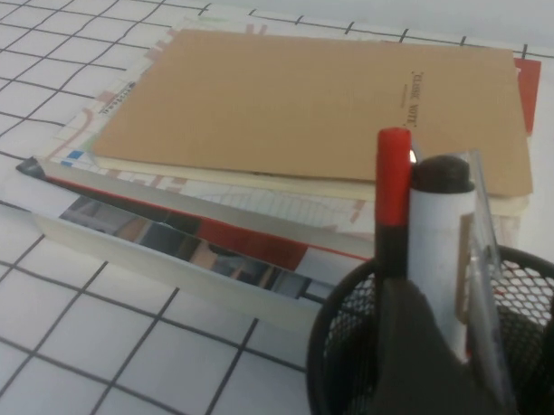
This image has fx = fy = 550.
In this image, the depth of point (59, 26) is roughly 0.533 meters.
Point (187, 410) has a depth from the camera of 0.254 meters.
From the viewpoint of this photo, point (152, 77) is 0.342 meters away.
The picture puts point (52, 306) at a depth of 0.305 meters.
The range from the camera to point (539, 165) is 0.294 meters.
